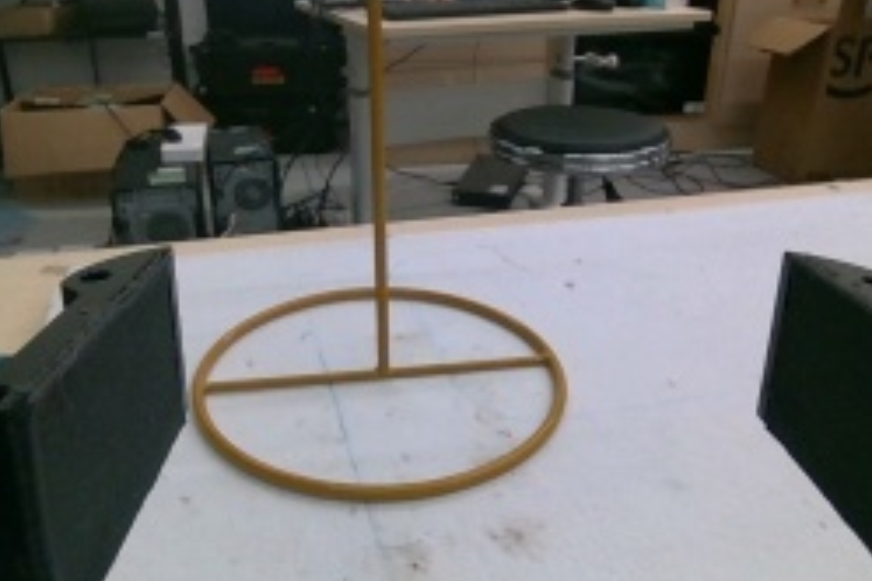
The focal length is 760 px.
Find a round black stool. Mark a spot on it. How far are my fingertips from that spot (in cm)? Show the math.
Where the fingertips would meet: pixel (464, 305), depth ≈ 11.4 cm
Round black stool: pixel (572, 141), depth ≈ 126.9 cm
Forward = object depth - fingertip depth = 126.9 - 11.4 = 115.5 cm
Right of the fingertips ≈ 27.8 cm
Down from the fingertips ≈ -19.8 cm
Straight-line distance = √(forward² + right² + down²) = √(115.5² + 27.8² + (-19.8)²) = 120.4 cm
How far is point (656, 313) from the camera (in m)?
0.390
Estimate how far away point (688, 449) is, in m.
0.287
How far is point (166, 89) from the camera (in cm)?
273.4
